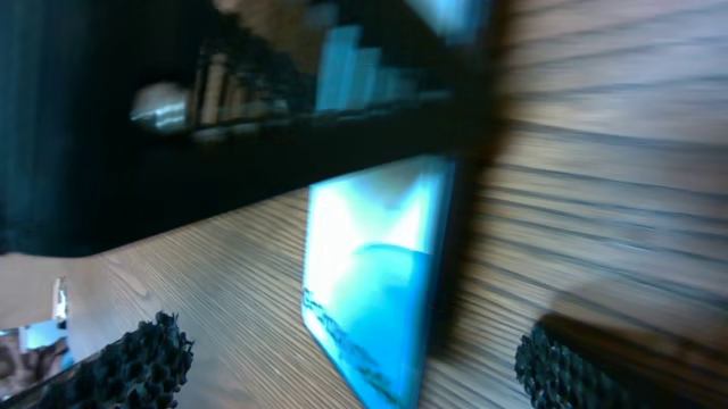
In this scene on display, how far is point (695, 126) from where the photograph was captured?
7.7 centimetres

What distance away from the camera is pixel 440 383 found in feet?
0.404

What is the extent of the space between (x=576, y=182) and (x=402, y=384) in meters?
0.080

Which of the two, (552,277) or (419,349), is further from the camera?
(419,349)

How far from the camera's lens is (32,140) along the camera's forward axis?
0.037 meters

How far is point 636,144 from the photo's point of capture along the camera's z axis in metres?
0.084

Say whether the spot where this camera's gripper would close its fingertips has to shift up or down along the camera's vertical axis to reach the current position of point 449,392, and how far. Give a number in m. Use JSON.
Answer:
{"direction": "down", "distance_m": 0.028}

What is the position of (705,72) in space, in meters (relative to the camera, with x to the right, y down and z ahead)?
(0.072, -0.027, 0.076)

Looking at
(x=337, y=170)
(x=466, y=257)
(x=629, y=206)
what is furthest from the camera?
(x=466, y=257)

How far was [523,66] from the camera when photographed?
0.332 feet

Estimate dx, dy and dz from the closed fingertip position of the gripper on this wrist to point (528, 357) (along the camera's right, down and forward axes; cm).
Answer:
(4.4, 0.5, 0.0)

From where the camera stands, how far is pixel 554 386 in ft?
0.271

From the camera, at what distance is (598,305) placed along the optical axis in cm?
9.1

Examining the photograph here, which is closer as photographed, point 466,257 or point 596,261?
point 596,261

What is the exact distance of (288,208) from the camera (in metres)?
0.180

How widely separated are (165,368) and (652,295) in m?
0.112

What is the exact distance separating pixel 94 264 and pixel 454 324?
0.531 m

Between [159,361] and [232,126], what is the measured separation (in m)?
0.060

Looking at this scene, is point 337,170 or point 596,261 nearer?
point 337,170

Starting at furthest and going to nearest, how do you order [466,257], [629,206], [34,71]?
[466,257] > [629,206] > [34,71]

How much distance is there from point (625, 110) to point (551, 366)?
0.062 m

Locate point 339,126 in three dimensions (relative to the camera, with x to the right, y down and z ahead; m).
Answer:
(-0.003, -0.012, 0.060)

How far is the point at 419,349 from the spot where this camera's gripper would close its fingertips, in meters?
0.033

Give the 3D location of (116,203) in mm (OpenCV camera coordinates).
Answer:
(-28, 0, 42)

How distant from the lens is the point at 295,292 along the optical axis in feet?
0.585

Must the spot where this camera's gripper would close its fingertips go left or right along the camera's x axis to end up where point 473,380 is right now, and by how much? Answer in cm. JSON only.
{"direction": "right", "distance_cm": 3.6}
